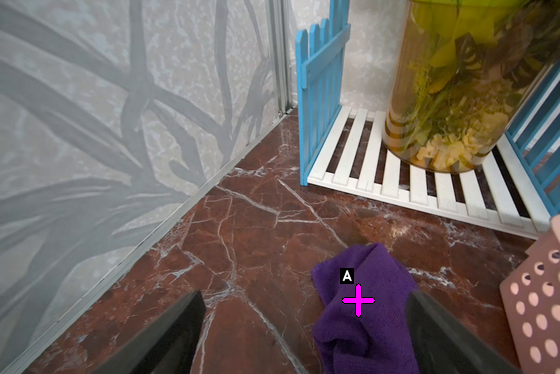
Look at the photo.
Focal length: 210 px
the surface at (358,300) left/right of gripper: Right.
